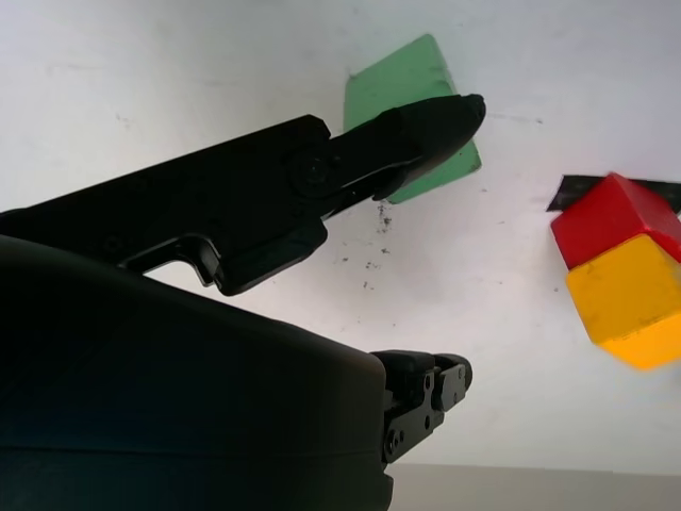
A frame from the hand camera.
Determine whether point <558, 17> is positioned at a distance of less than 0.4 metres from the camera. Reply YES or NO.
YES
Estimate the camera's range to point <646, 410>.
51.5 centimetres
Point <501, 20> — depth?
18.6 centimetres
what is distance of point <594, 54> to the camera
19.6 centimetres
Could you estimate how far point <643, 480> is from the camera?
74.9 centimetres
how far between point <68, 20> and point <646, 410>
66.6 centimetres
